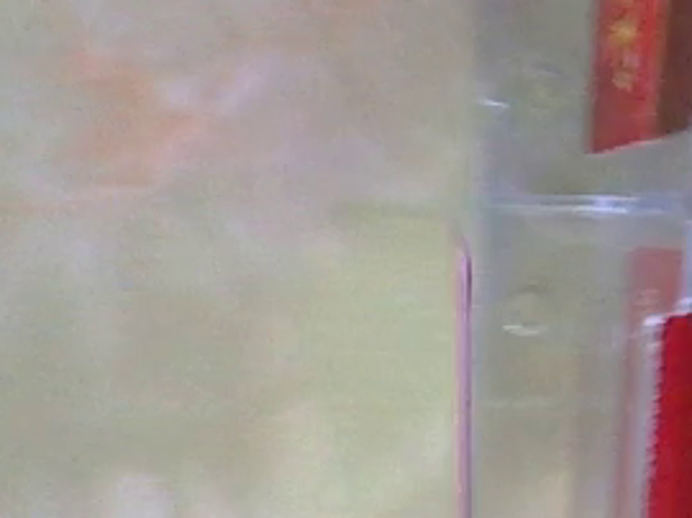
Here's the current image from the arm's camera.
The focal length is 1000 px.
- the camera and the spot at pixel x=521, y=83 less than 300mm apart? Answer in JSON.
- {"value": true}
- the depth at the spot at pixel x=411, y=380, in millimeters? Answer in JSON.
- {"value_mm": 174}
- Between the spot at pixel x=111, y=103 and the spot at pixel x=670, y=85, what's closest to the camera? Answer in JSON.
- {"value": "spot at pixel x=670, y=85"}
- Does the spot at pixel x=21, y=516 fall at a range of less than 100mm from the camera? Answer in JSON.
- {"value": false}
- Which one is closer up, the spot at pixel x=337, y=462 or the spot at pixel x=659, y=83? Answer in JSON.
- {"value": "spot at pixel x=659, y=83"}
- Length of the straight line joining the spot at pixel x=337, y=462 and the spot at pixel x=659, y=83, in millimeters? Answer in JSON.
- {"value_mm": 88}
